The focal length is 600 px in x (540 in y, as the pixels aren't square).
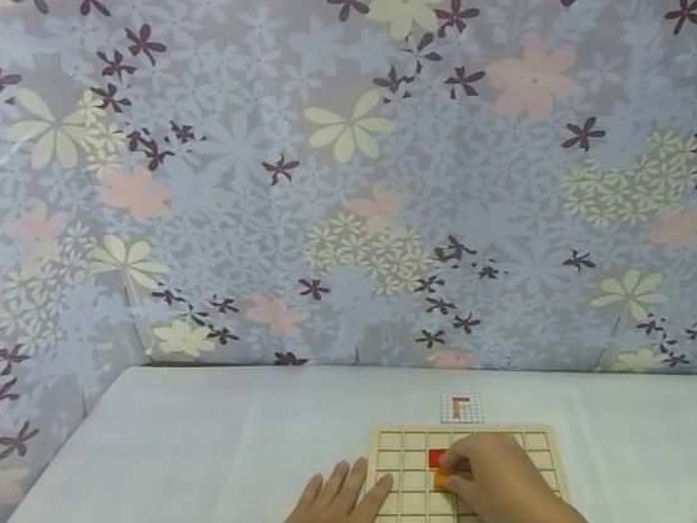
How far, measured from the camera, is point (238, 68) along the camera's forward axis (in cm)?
59.1

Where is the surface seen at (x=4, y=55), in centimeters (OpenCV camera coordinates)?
(-29.5, -20.0, 56.7)

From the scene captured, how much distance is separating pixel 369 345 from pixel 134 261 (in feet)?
1.052

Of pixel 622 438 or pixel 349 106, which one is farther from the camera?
pixel 622 438

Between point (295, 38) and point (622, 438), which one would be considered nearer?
point (295, 38)

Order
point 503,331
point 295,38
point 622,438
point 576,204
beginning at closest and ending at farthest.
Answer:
point 295,38 < point 576,204 < point 622,438 < point 503,331

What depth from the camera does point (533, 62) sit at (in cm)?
52.7

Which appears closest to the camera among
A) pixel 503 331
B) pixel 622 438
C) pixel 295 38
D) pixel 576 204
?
pixel 295 38

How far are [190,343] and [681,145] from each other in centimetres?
70.0

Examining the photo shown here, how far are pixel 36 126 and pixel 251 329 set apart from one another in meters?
0.386

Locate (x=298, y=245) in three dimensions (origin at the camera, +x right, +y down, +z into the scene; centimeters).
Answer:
(-5.7, -2.2, 73.5)

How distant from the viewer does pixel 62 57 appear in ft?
1.975

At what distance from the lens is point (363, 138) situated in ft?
2.084

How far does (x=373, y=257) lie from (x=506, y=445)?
0.910 ft

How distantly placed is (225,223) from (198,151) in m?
0.104

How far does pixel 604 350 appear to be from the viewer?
811 mm

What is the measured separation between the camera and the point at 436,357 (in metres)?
0.865

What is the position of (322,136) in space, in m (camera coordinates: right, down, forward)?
(-0.027, -0.146, 0.636)

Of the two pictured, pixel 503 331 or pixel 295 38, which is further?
pixel 503 331

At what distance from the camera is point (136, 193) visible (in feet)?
2.401

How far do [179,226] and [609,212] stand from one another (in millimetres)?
501

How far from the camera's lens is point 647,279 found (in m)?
0.711

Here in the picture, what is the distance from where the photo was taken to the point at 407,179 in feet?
2.147
